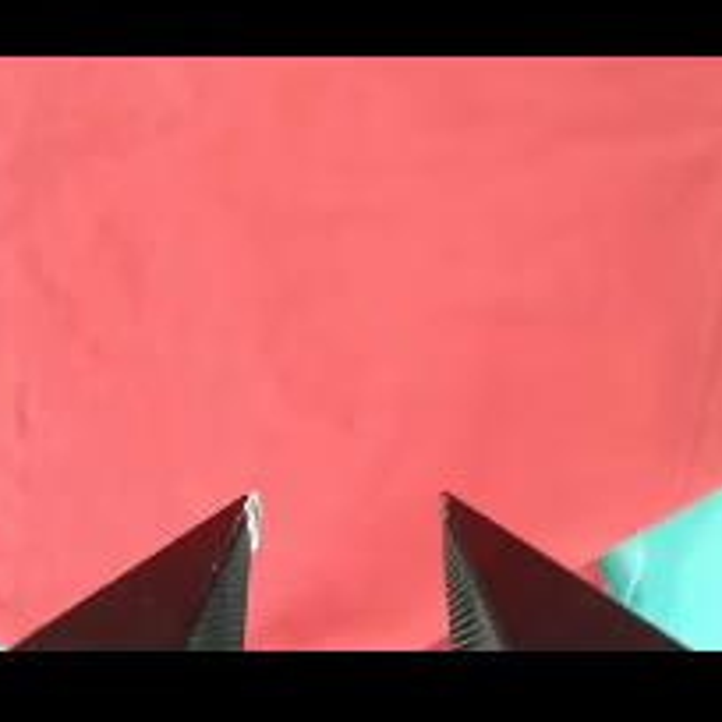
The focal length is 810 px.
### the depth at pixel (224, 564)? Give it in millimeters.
133

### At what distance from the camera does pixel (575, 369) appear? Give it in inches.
12.7

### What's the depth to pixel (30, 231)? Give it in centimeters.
37.7

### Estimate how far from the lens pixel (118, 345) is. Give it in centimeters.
37.2

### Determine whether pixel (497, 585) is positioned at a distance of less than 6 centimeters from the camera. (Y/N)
N.

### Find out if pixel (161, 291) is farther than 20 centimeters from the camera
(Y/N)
Y.

